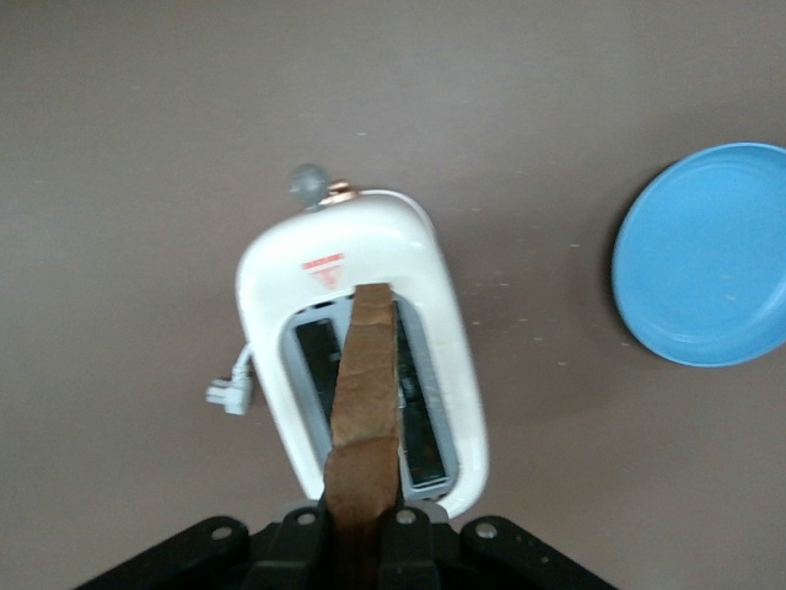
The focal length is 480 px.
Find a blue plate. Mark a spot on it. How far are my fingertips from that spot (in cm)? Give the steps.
Where the fingertips would meet: at (367, 480), depth ≈ 16.4 cm
Blue plate: at (700, 251), depth ≈ 42.9 cm
Forward = object depth - fingertip depth = 42.9 - 16.4 = 26.5 cm
Right of the fingertips ≈ 28.7 cm
Down from the fingertips ≈ -10.7 cm
Straight-line distance = √(forward² + right² + down²) = √(26.5² + 28.7² + (-10.7)²) = 40.5 cm
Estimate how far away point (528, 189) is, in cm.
42.1
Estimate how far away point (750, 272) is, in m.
0.43
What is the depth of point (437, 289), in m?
0.28
